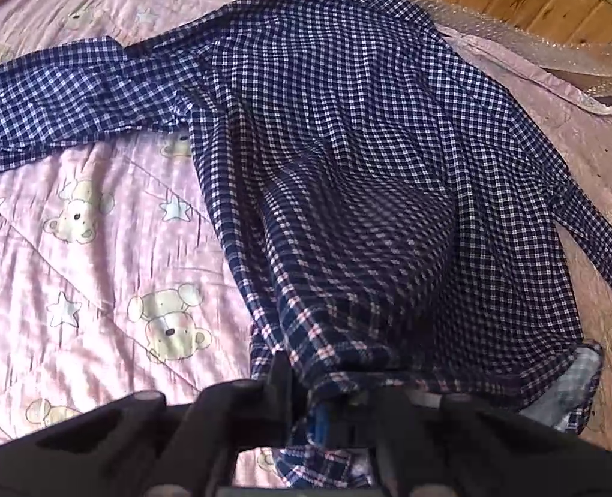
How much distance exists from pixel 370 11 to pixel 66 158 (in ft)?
1.41

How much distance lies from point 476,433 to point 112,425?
7.2 cm

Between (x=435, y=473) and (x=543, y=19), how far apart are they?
74.3cm

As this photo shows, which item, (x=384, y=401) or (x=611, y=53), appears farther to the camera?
(x=611, y=53)

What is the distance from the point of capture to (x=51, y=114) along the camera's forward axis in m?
0.34

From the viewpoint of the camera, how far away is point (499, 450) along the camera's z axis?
0.07 m

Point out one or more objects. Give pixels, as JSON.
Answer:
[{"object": "navy checked woven shirt", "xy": [359, 154]}]

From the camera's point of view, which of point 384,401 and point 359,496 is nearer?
point 359,496

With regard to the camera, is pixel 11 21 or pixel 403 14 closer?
pixel 11 21

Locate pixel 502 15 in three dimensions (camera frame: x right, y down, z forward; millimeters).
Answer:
(307, -367, 580)

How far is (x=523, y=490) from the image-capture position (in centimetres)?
5.6

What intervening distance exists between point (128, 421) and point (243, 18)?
1.622 feet

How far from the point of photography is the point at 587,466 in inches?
2.29

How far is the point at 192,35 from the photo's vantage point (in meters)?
0.43

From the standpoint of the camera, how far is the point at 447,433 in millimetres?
81

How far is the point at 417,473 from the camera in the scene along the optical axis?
0.06m

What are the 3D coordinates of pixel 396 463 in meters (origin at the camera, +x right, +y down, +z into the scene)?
(0.015, 0.035, 0.066)

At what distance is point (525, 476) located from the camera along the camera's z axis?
5.9 cm
